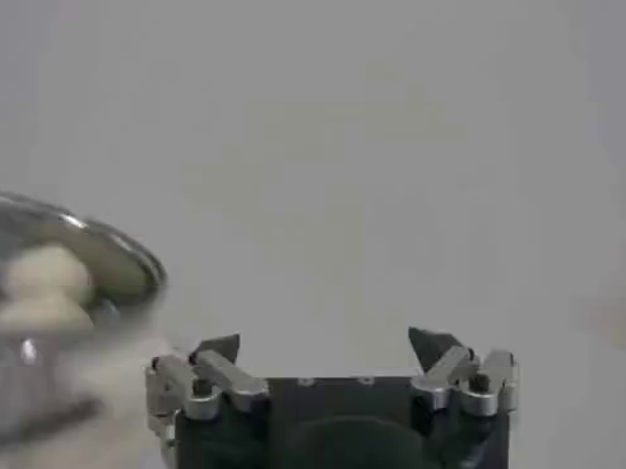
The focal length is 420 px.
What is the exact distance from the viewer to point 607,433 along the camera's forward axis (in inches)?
17.23

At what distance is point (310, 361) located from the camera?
55.8cm

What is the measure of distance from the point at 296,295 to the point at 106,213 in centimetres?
35.9

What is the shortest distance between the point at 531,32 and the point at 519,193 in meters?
0.176

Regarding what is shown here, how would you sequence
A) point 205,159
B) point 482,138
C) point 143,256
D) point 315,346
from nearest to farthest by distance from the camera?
1. point 143,256
2. point 482,138
3. point 315,346
4. point 205,159

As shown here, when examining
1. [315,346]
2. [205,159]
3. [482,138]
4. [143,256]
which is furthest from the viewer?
[205,159]

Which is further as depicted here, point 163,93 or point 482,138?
point 163,93

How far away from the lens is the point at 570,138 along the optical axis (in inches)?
17.56

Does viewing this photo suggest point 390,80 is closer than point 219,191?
Yes

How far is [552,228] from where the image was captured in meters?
0.453

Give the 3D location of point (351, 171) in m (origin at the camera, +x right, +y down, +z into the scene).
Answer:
(0.048, -0.080, 0.530)

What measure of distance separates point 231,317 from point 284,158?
0.240m

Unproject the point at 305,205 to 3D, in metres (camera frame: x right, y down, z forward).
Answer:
(-0.011, -0.038, 0.555)

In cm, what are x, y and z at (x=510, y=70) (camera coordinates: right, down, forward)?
(22.0, -18.2, 46.5)

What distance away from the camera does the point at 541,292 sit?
45.8 centimetres

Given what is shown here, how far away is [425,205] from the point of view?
1.638 ft

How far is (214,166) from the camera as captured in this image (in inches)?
23.78

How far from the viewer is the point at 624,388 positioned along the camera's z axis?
0.431 meters

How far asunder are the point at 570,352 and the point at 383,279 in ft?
0.711

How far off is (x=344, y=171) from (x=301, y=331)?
0.221 m

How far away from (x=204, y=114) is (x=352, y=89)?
222 mm

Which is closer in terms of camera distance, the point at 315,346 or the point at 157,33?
the point at 315,346

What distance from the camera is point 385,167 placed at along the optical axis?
0.515m
